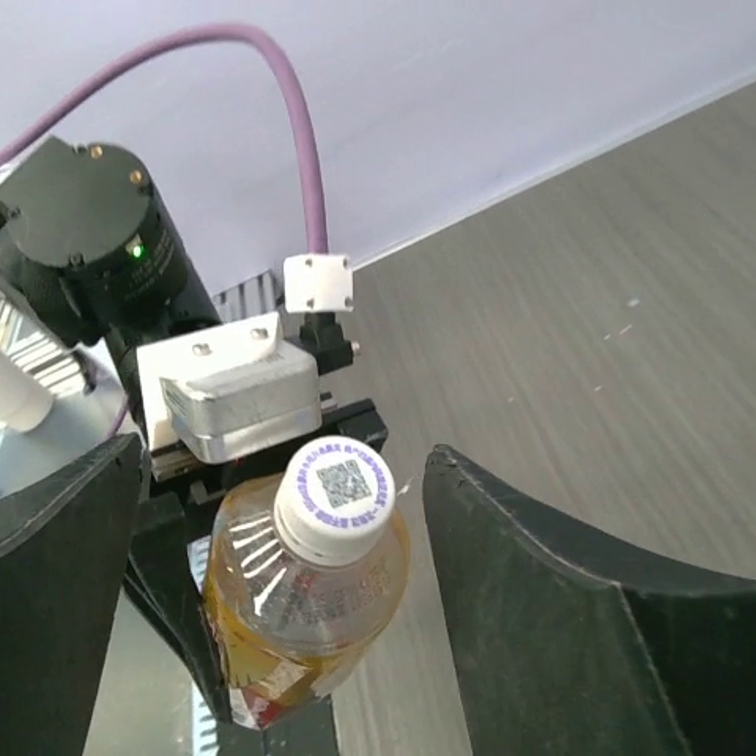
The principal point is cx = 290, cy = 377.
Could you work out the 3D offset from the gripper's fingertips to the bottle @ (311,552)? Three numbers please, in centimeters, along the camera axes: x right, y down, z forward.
0.8, 2.9, 1.5

